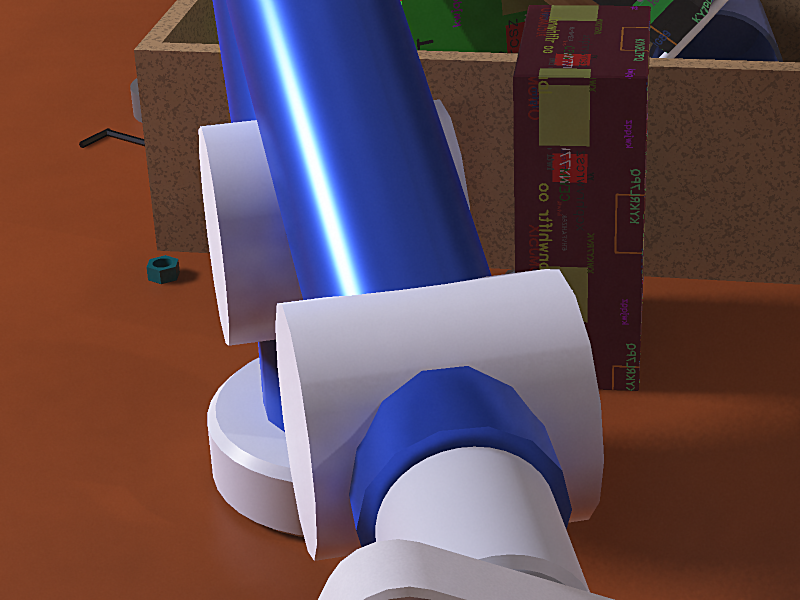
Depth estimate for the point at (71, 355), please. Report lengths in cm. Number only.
92.7
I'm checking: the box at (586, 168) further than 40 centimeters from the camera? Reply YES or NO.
YES.
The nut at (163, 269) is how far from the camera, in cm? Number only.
98.8
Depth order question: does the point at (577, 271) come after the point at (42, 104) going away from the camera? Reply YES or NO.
NO.
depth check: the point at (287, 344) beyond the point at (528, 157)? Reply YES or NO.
NO.
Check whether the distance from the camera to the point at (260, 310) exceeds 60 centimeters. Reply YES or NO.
YES.
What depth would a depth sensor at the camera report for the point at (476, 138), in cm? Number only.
95.7
